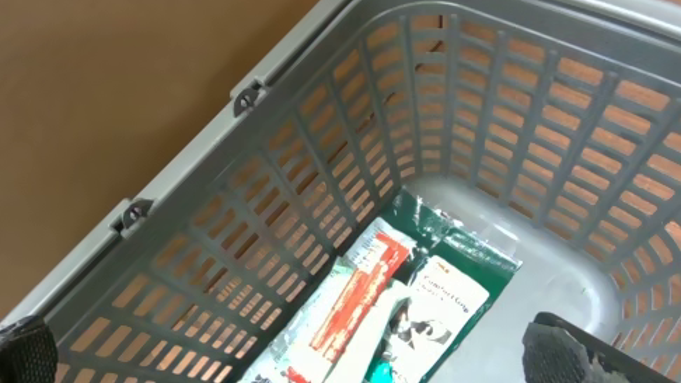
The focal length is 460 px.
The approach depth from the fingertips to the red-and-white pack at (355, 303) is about 9.6 inches.
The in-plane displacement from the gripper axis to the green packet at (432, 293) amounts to 5.1 inches to the right and 8.3 inches down.
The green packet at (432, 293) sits 14.3 inches from the gripper's fingertips.
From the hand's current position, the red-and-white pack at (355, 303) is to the right.
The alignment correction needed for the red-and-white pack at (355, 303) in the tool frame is 2.2 inches to the right and 8.1 inches down.
